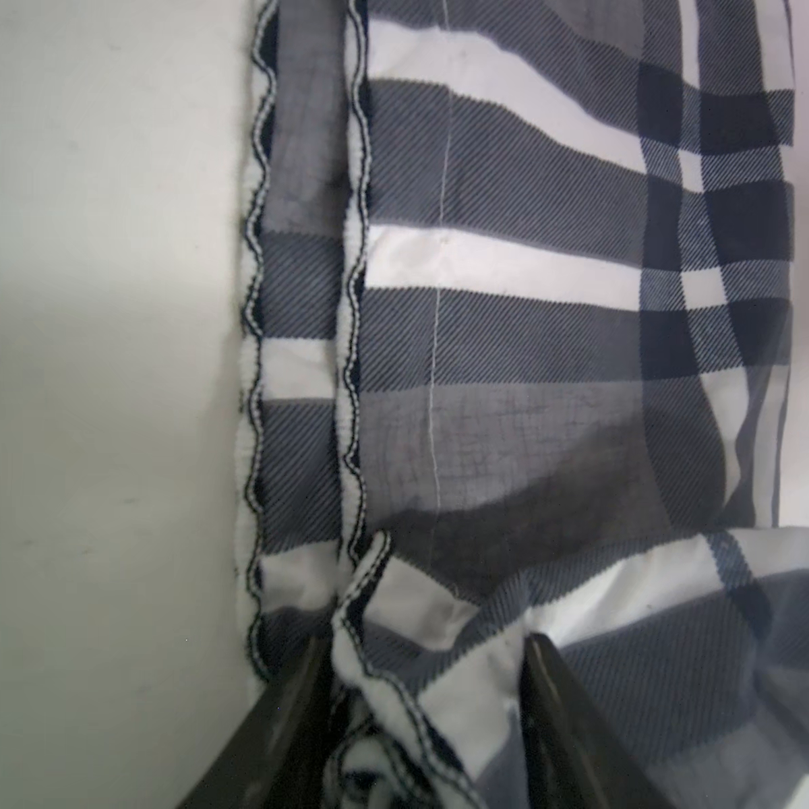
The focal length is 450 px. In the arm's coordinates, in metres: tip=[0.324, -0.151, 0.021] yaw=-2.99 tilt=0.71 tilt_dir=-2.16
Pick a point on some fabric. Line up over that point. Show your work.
Fabric: at (520, 223)
Going straight down, the gripper lands at: (427, 655)
Gap right in the picture ≈ 0.034 m
Gap up in the picture ≈ 0.095 m
Picture right, in the arm's axes = (cos(yaw), sin(yaw)) = (cos(-2.99), sin(-2.99)) = (-0.989, -0.151)
Picture up, in the arm's axes = (-sin(yaw), cos(yaw)) = (0.151, -0.989)
Move = gap right × picture right + gap up × picture up = 0.034 × (-0.989, -0.151) + 0.095 × (0.151, -0.989) = (-0.019, -0.099) m
Goal = tip + move = (0.324, -0.151) + (-0.019, -0.099) = (0.305, -0.250) m
Distance to move = √((-0.019)² + (-0.099)²) = 0.101 m
Already lined up (within 0.02 m)? 0.101 ≥ 0.02, so no
